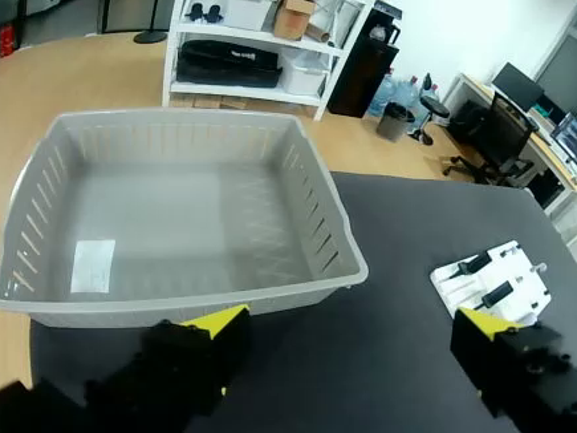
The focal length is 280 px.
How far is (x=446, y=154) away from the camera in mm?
2324

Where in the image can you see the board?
(506, 275)

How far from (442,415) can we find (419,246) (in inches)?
9.47

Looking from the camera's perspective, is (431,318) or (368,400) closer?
(368,400)

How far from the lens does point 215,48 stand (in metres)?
1.661

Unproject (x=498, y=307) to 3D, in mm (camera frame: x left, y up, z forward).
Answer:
(-307, -144, 317)

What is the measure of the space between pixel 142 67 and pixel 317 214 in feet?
8.068

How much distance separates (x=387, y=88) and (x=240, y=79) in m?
1.279

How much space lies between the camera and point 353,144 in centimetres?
194.8

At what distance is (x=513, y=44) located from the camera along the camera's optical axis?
6.083 ft

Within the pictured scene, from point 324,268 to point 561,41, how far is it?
3.912 metres

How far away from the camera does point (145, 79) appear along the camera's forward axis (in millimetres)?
1815

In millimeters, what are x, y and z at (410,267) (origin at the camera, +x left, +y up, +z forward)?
(-160, -70, 342)

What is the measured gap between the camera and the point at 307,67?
177.9 centimetres

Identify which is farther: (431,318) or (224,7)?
(224,7)

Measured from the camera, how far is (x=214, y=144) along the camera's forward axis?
1.165 ft

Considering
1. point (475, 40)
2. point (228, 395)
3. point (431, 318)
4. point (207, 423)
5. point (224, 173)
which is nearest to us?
point (207, 423)

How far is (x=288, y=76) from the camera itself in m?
1.787
